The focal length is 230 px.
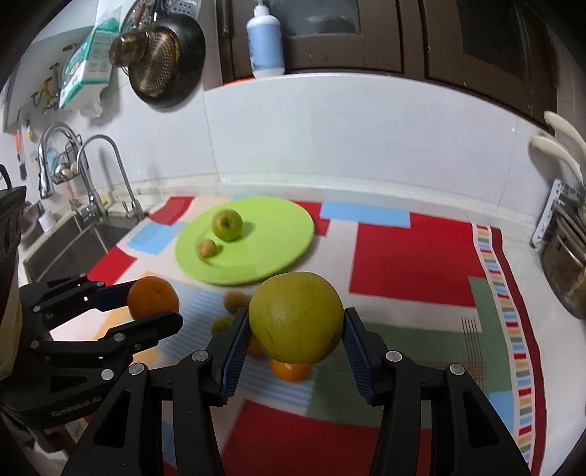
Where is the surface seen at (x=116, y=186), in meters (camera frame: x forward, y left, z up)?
(0.569, 0.615, 0.222)

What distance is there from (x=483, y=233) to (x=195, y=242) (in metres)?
0.494

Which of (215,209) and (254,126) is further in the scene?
(215,209)

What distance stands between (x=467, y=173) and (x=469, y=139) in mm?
63

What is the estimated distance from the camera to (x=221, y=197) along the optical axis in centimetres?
45.7

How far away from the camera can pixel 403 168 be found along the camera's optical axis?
13.19 inches

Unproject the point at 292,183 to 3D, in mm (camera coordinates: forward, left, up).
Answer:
(408, 6, 126)

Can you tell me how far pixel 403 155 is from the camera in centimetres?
32.0

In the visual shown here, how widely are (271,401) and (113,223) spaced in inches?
25.91

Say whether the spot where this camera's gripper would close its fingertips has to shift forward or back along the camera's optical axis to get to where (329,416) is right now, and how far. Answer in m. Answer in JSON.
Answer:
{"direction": "forward", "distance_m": 0.022}

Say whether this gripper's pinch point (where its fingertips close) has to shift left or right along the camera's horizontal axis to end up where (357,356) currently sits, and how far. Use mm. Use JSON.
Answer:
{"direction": "right", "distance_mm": 23}

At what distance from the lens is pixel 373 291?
0.255 m

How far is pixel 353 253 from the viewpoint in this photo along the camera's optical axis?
311mm

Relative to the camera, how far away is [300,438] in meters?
0.137

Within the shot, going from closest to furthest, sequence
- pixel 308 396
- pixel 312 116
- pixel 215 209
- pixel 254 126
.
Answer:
1. pixel 308 396
2. pixel 312 116
3. pixel 254 126
4. pixel 215 209

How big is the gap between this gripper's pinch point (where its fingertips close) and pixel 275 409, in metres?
0.106

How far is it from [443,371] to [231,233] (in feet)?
1.020

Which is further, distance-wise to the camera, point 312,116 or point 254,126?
point 254,126

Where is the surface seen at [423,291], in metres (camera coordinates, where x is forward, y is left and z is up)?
(0.245, -0.158, -0.049)

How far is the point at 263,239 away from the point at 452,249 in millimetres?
299

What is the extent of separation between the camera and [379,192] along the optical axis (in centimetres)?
36.3

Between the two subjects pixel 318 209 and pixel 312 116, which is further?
pixel 318 209

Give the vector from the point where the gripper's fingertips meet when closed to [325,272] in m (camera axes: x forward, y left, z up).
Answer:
(0.157, -0.037, 0.010)

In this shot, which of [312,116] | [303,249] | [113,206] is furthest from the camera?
[113,206]

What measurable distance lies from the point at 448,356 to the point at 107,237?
869mm

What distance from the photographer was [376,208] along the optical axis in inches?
14.73

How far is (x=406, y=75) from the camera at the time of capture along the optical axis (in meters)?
0.273
